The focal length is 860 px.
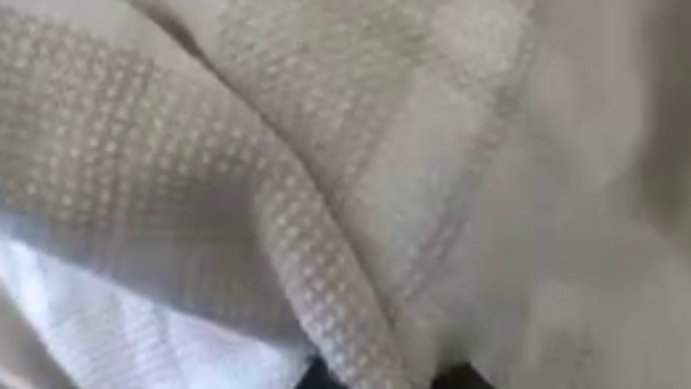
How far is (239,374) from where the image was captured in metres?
0.10

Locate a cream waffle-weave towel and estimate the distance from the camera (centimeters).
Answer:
(350, 363), 8.8 centimeters

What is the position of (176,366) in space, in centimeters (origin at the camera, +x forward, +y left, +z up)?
(11.0, 2.2, -2.3)

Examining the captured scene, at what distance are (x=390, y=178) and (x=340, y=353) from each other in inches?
0.80

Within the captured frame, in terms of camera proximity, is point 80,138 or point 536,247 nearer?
point 80,138

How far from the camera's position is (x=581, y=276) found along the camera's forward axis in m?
0.12

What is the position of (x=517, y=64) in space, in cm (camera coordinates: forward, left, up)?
(10.3, -2.0, 1.5)

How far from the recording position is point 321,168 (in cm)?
9.4

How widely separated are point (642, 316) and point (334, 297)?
59 mm

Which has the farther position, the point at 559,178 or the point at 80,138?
the point at 559,178

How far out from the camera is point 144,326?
0.367 ft

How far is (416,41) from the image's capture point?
9.9cm

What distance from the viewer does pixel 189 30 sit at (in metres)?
0.10

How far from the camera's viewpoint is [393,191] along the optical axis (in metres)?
0.10

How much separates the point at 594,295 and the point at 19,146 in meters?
0.08

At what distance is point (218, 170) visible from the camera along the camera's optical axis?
0.09 meters
